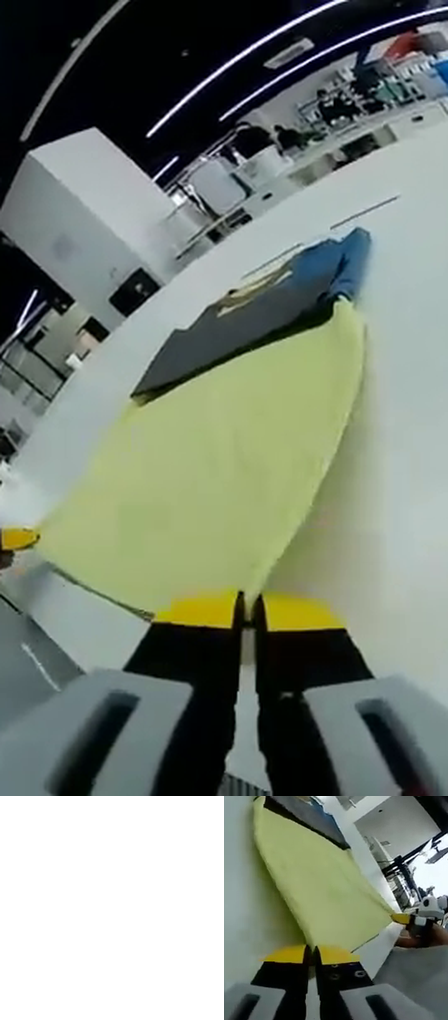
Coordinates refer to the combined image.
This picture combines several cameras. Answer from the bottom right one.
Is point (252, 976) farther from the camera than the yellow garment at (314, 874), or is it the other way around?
The farther one is the yellow garment at (314, 874).

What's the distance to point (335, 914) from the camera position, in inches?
Approximately 9.4in.

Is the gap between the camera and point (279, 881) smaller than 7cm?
No.

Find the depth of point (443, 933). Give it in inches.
About 17.4in from the camera.

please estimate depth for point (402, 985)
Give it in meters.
0.309m from the camera.

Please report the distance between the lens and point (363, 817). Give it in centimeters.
The camera is 465.7cm from point (363, 817).

